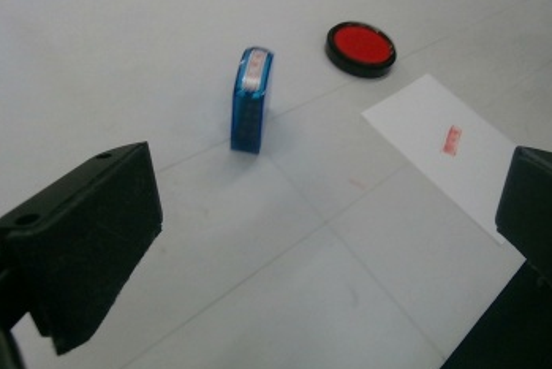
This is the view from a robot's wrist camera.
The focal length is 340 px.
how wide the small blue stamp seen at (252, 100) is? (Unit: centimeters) It measures about 2.0 centimeters.
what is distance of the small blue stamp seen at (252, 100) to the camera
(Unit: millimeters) The depth is 213 millimeters.
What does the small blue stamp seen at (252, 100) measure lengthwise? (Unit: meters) That's around 0.070 meters.
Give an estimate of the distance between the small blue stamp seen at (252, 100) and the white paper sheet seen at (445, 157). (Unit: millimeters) Straight line: 167 millimeters.
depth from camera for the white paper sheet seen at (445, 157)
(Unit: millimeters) It's 284 millimeters away.
